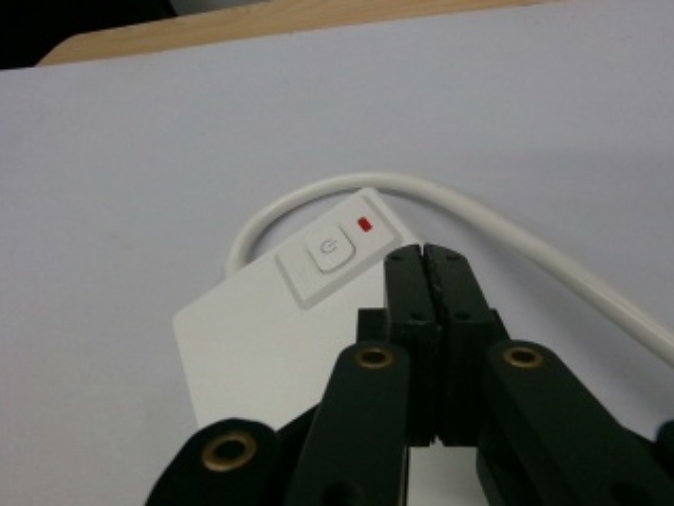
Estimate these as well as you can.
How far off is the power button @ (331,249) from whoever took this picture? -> Roughly 15.0 cm.
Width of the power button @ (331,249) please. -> Roughly 1.3 cm.
